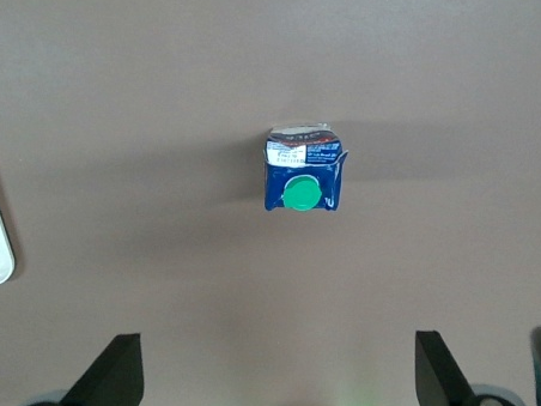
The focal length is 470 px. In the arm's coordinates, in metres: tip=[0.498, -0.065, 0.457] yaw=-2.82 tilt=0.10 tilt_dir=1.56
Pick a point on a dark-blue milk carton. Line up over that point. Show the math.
Dark-blue milk carton: at (304, 156)
Going straight down, the gripper lands at: (304, 176)
Offset right in the image ≈ 0.001 m
Offset up in the image ≈ 0.018 m
Image right, in the arm's axes = (cos(yaw), sin(yaw)) = (cos(-2.82), sin(-2.82)) = (-0.949, -0.316)
Image up, in the arm's axes = (-sin(yaw), cos(yaw)) = (0.316, -0.949)
Move = offset right * image right + offset up * image up = 0.001 * (-0.949, -0.316) + 0.018 * (0.316, -0.949) = (0.005, -0.017) m
Goal = tip + move = (0.498, -0.065) + (0.005, -0.017) = (0.503, -0.082) m
Distance to move = sqrt(0.005^2 + (-0.017)^2) = 0.018 m
Lined up already (within 0.02 m)? 0.018 < 0.02, so yes
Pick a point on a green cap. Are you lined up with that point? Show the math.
Green cap: at (302, 193)
Going straight down, the gripper lands at: (304, 176)
Offset right in the image ≈ -0.002 m
Offset up in the image ≈ -0.016 m
Image right, in the arm's axes = (cos(yaw), sin(yaw)) = (cos(-2.82), sin(-2.82)) = (-0.949, -0.316)
Image up, in the arm's axes = (-sin(yaw), cos(yaw)) = (0.316, -0.949)
Move = offset right * image right + offset up * image up = -0.002 * (-0.949, -0.316) + (-0.016) * (0.316, -0.949) = (-0.003, 0.016) m
Goal = tip + move = (0.498, -0.065) + (-0.003, 0.016) = (0.495, -0.049) m
Distance to move = sqrt((-0.003)^2 + 0.016^2) = 0.016 m
Lined up (within 0.02 m)? 0.016 < 0.02, so yes
